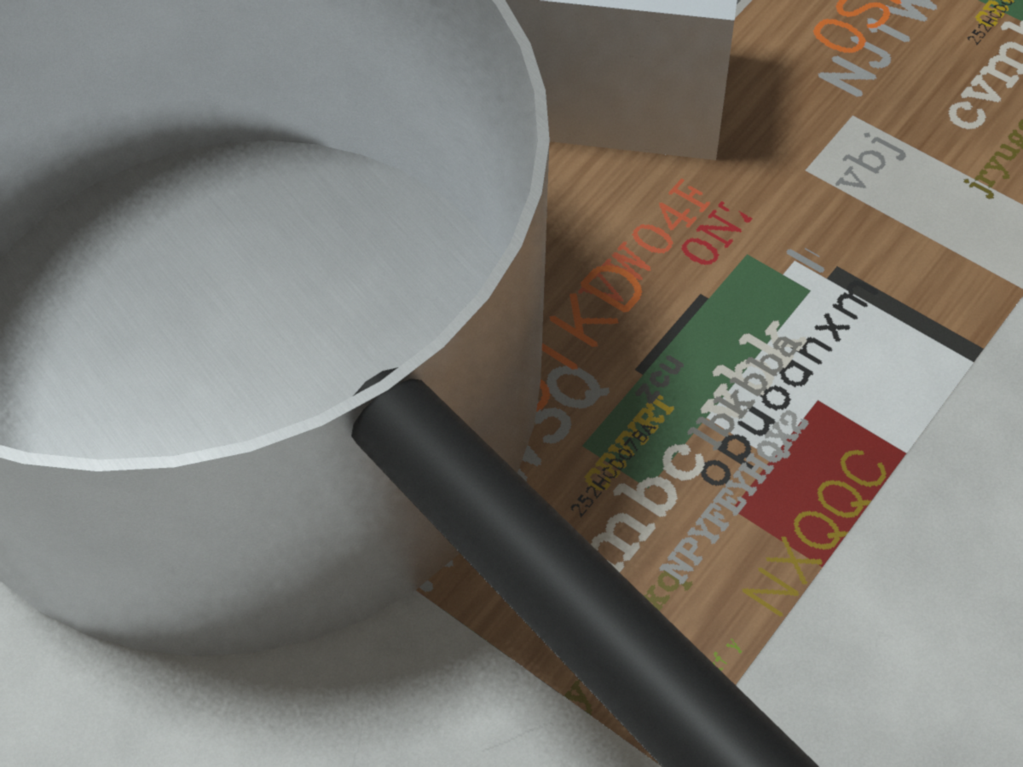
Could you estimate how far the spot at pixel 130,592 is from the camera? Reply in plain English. The camera is 426 millimeters from the spot at pixel 130,592.
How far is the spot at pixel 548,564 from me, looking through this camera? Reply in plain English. I'd say 337 millimeters.
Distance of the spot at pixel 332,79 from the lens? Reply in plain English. The depth is 530 millimeters.
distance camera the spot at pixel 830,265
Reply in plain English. Around 532 millimeters.
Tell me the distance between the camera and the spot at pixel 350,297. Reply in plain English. The depth is 525 millimeters.
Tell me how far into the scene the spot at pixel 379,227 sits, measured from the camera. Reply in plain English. I'd estimate 540 millimeters.
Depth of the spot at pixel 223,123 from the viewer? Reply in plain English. Close to 553 millimeters.
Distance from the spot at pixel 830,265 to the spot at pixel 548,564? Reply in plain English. About 232 millimeters apart.
